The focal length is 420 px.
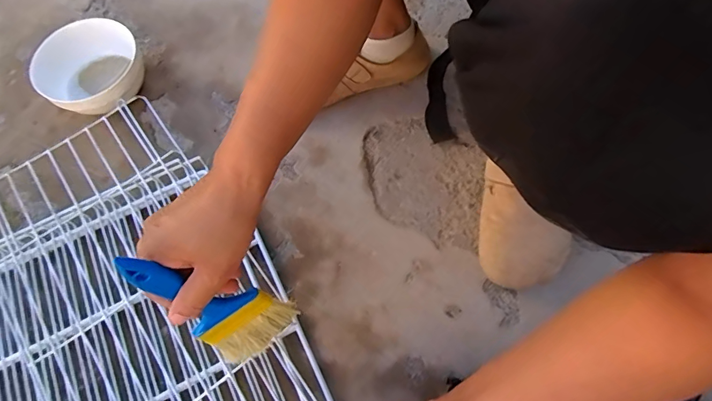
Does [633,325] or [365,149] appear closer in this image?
[633,325]

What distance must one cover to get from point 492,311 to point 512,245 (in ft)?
0.270

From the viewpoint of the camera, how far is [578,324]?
286 mm

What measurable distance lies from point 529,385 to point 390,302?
0.714 ft

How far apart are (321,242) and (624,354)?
34.3cm

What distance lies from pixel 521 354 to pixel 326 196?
0.304 metres

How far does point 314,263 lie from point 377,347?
12.3cm

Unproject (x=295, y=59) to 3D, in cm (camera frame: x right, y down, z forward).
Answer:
(-4.5, -10.5, 31.2)

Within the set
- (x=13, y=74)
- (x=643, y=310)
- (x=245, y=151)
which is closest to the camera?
(x=643, y=310)

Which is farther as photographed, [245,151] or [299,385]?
[299,385]

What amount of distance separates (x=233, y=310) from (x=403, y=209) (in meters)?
0.255

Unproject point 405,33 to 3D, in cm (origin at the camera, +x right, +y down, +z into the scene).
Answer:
(6.4, -21.9, 54.8)

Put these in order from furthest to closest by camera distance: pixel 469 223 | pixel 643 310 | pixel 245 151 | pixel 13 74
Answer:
pixel 13 74, pixel 469 223, pixel 245 151, pixel 643 310

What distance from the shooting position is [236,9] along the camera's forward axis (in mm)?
690

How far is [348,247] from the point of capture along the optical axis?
0.516 meters

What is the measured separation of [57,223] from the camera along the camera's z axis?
0.508 m

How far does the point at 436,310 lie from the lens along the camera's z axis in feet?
1.598

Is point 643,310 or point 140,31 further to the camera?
point 140,31

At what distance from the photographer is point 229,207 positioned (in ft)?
0.992

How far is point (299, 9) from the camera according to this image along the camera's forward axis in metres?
0.308

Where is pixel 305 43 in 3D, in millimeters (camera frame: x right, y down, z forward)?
(-38, -118, 312)

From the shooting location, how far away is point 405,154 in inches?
22.44

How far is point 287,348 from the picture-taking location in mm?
469
